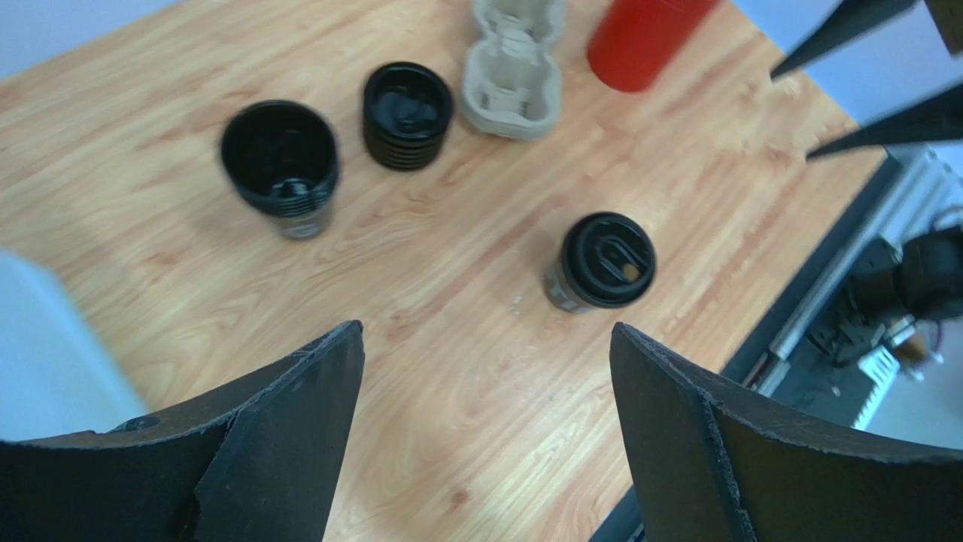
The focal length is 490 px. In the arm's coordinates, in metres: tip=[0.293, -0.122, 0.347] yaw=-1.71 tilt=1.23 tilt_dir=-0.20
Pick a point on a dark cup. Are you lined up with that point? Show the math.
Dark cup: at (279, 147)
Going straight down, the gripper lands at: (420, 416)
Offset right in the picture ≈ -0.140 m
Offset up in the picture ≈ 0.213 m
Picture right, in the arm's axes = (cos(yaw), sin(yaw)) = (cos(-1.71), sin(-1.71)) = (-0.139, -0.990)
Picture up, in the arm's axes = (-sin(yaw), cos(yaw)) = (0.990, -0.139)
Move = offset right × picture right + offset up × picture up = -0.140 × (-0.139, -0.990) + 0.213 × (0.990, -0.139) = (0.230, 0.109) m
Target = tip + move = (0.293, -0.122) + (0.230, 0.109) = (0.523, -0.013) m
Length of the move = √(0.230² + 0.109²) = 0.255 m
Lined up (within 0.02 m)? 0.255 ≥ 0.02, so no
